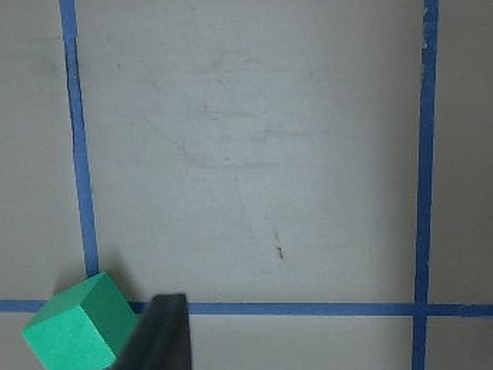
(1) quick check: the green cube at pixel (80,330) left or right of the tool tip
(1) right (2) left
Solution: (2) left
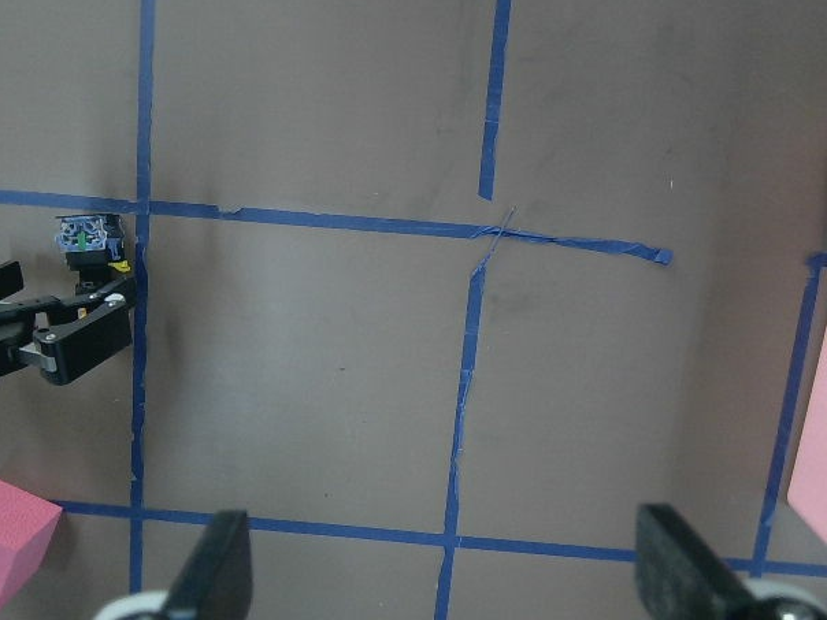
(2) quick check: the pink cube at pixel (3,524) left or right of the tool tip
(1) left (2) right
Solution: (1) left
